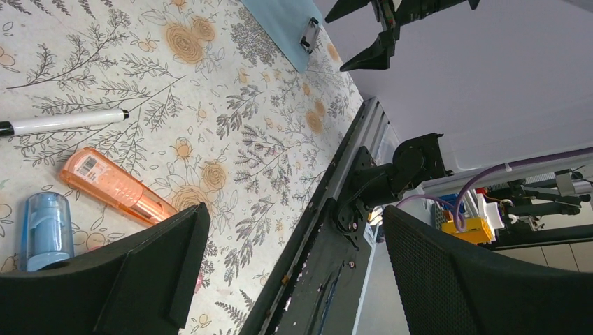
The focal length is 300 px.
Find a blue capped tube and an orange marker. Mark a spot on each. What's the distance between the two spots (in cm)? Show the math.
Blue capped tube: pixel (46, 230), depth: about 16.9 cm
Orange marker: pixel (115, 187), depth: about 20.6 cm
Difference in the image plane: about 2.8 cm
Depth difference = 20.6 - 16.9 = 3.7 cm
Distance = sqrt(difference in the image plane^2 + depth difference^2) = sqrt(2.8^2 + 3.7^2) = 4.6 cm
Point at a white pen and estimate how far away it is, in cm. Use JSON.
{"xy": [66, 123], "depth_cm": 19.9}
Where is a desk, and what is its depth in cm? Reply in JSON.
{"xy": [231, 118], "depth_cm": 33.0}
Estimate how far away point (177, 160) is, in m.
0.265
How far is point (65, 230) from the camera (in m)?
0.176
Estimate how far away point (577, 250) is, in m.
3.956
